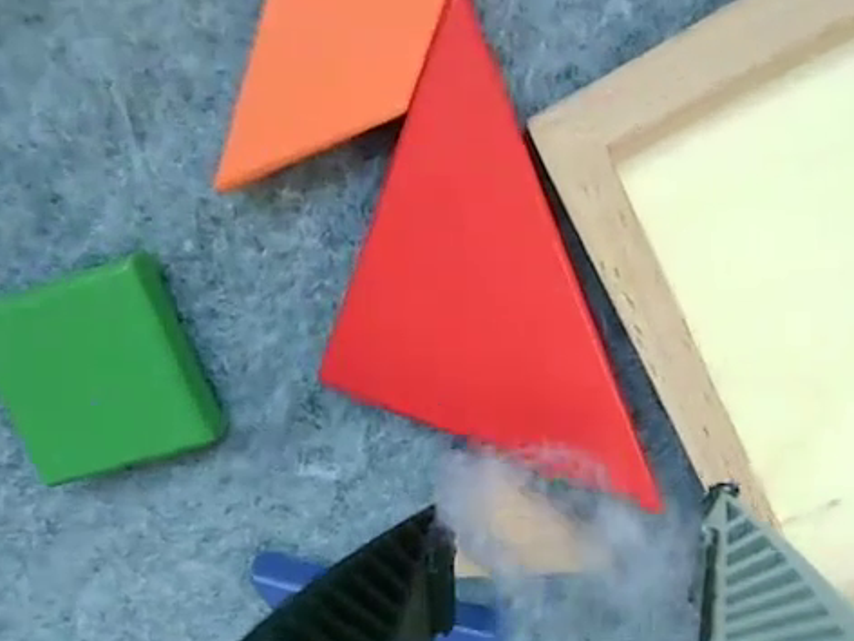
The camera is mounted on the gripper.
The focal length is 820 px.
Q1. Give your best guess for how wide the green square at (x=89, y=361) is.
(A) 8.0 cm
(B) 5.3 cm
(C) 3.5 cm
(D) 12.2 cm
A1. (C)

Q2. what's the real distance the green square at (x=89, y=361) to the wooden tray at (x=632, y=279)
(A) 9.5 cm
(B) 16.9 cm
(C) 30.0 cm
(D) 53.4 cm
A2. (A)

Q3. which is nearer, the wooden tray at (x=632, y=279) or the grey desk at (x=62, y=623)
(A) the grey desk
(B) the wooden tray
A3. (B)

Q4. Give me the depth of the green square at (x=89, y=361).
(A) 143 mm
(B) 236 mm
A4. (A)

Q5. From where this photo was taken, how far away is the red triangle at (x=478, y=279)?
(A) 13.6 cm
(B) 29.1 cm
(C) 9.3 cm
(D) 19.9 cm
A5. (A)

